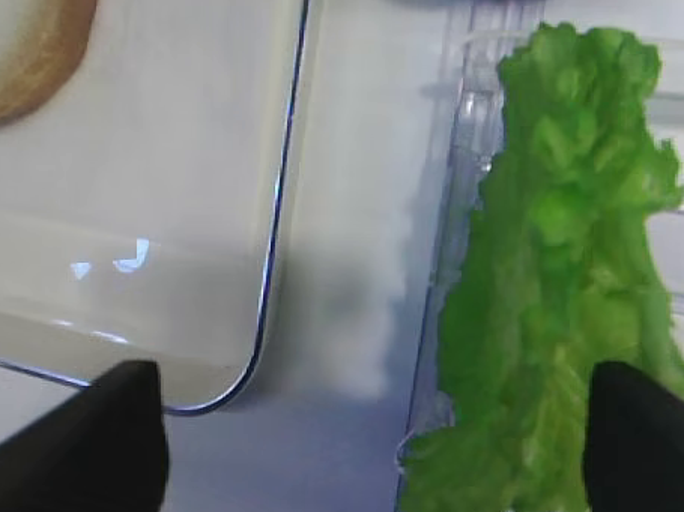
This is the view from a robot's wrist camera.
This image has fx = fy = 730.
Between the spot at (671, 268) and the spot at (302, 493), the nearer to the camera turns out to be the spot at (671, 268).
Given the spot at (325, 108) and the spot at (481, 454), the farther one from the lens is the spot at (325, 108).
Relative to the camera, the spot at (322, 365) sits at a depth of 24.7 centimeters.
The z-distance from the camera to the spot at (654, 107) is 20.4 centimeters.
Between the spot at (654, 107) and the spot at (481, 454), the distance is 11.5 centimeters.
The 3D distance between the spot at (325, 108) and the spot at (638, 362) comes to 15.0 centimeters.
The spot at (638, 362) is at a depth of 11.9 centimeters.
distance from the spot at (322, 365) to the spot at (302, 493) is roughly 4.5 centimeters
